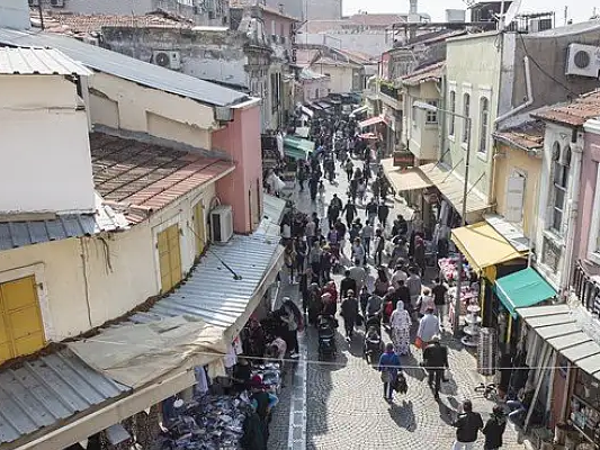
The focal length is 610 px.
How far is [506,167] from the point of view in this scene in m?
17.1

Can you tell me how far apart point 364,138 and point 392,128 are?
17.3 feet

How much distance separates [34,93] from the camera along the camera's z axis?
9.81 meters

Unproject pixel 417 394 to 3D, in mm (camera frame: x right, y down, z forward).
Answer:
(2956, 4277, 14869)

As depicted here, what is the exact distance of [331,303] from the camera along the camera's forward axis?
17.5m

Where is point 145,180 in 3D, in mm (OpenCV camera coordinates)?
(-2888, -852, 12706)

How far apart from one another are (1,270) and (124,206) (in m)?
1.94

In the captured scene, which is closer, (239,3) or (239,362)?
(239,362)

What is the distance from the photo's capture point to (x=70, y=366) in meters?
10.2

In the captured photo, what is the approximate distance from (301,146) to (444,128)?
8730 mm

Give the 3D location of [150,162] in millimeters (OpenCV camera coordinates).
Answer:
(-3113, -1338, 14120)

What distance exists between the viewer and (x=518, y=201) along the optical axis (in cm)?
1586

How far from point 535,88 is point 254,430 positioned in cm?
1179

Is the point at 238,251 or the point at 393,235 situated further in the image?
the point at 393,235

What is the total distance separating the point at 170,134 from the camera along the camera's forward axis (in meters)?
15.5

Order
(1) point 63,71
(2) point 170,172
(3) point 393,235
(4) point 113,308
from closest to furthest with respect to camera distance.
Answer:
1. (1) point 63,71
2. (4) point 113,308
3. (2) point 170,172
4. (3) point 393,235

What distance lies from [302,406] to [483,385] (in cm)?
465

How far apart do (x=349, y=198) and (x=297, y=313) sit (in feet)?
39.6

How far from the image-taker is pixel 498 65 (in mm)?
16872

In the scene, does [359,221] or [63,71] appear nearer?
[63,71]

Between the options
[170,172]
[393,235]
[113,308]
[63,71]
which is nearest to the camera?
[63,71]

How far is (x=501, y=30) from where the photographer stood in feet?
54.2

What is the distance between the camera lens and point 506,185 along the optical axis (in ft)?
55.3
